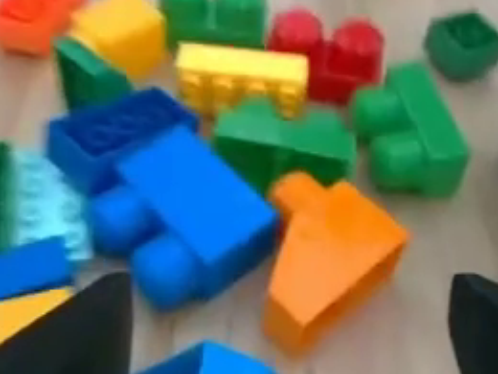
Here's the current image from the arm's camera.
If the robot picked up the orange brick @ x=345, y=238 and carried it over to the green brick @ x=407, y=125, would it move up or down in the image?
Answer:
up
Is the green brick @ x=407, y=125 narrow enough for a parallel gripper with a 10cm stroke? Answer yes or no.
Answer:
yes
